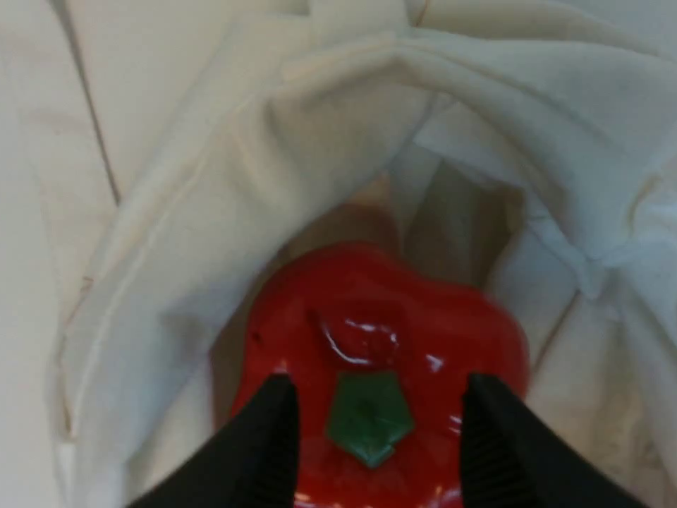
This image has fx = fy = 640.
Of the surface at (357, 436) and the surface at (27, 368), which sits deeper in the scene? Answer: The surface at (27, 368)
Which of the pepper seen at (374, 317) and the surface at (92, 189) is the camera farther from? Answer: The surface at (92, 189)
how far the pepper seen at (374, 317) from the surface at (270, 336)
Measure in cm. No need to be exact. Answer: Roughly 3 cm
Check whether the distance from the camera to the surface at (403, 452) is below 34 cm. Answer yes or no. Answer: Yes
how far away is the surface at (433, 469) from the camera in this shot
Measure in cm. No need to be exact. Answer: Roughly 15 cm
